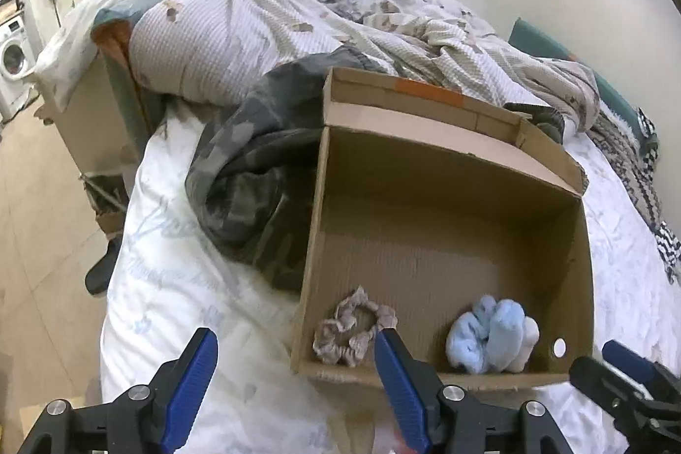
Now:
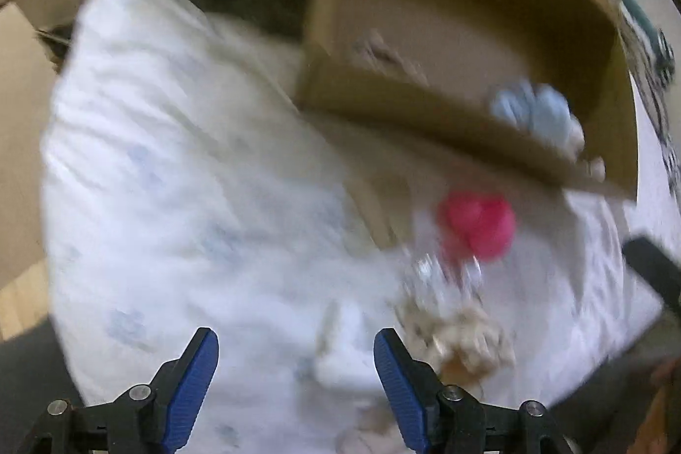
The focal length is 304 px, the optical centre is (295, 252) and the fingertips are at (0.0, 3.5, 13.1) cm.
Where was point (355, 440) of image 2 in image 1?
out of view
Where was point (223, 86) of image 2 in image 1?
[239, 340]
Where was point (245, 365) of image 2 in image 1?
out of view
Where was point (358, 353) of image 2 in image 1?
out of view
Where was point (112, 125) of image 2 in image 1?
[159, 354]
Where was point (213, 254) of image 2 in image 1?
out of view
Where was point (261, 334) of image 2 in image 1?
out of view
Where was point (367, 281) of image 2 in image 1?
out of view
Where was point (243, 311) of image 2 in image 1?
out of view
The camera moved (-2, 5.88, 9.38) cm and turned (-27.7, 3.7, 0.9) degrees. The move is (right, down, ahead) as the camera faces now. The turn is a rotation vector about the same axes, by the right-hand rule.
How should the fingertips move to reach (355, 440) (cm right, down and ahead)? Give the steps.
Match in image 1: out of view, so can't triangulate
Estimated depth ≈ 16.7 cm
Right of the camera ≈ 3.9 cm
Down from the camera ≈ 12.2 cm
From the fingertips = (right, down, depth) - fingertips = (3.9, 12.2, 16.7) - (0.0, 3.5, 13.1) = (3.9, 8.7, 3.6) cm
Between the fingers? no
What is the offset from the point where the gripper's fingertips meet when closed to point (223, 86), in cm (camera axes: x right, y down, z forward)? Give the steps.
Match in image 1: (239, 340)
Lens distortion: too large to triangulate
Estimated depth ≈ 17.5 cm
Right of the camera ≈ -4.8 cm
Down from the camera ≈ -11.0 cm
From the fingertips = (right, down, depth) - fingertips = (-4.8, -11.0, 17.5) - (0.0, 3.5, 13.1) = (-4.8, -14.5, 4.4) cm
Between the fingers? no
